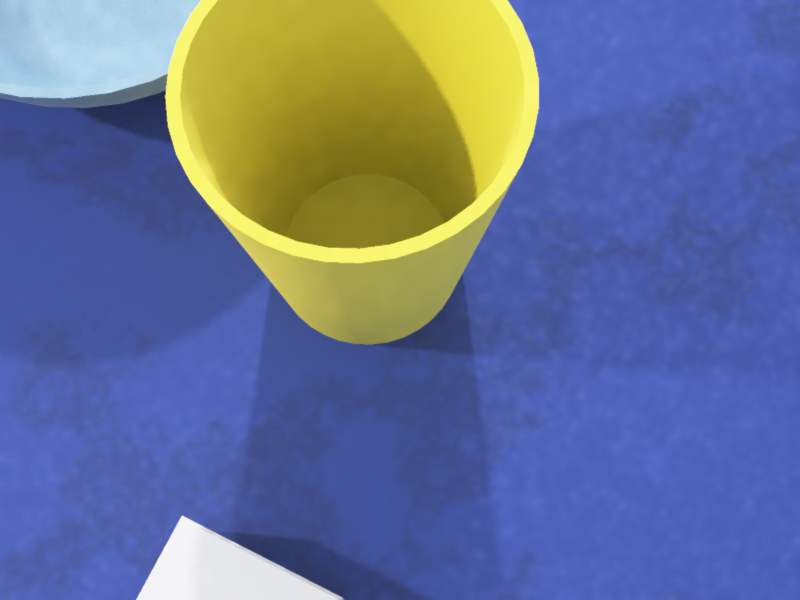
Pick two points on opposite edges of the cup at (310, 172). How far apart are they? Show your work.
Actual span ≈ 6.8 cm
Edge pixels: (186, 172), (516, 172)
Apparent span = 516 - 186 = 330 px
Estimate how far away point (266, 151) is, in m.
0.299
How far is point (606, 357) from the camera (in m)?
0.326
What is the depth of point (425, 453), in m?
0.318
